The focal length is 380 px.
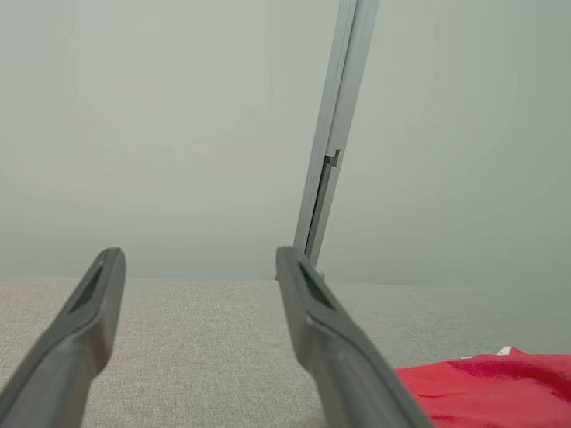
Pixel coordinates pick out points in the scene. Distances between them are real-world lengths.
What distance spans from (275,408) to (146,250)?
506 millimetres

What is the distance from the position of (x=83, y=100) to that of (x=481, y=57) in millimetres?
725

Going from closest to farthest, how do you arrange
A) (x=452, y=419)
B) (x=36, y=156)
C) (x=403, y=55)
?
(x=452, y=419)
(x=36, y=156)
(x=403, y=55)

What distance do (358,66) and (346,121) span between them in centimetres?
9.7

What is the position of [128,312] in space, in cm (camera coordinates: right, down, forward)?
(-16.6, 10.6, 38.0)

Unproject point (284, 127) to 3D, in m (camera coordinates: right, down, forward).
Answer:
(-0.005, -0.158, 0.719)

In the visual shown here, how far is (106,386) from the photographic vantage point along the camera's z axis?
277 millimetres

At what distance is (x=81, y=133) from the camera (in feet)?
2.003

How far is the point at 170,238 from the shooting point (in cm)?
72.5

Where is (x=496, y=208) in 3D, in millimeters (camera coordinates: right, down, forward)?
(450, -11, 921)

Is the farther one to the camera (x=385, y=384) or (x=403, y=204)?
(x=403, y=204)

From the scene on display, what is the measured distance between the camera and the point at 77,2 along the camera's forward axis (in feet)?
1.792

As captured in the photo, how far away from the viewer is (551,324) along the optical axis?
528 mm

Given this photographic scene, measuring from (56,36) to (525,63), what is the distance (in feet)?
2.777

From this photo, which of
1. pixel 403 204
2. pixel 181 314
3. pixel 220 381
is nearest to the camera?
pixel 220 381

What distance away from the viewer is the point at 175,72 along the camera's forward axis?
0.627 metres

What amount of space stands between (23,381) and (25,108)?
674 mm

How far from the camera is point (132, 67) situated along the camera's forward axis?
0.603 meters

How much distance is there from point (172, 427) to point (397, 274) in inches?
29.30

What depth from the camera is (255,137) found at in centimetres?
70.8

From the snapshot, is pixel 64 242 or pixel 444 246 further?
pixel 444 246

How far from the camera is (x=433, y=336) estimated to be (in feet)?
1.445
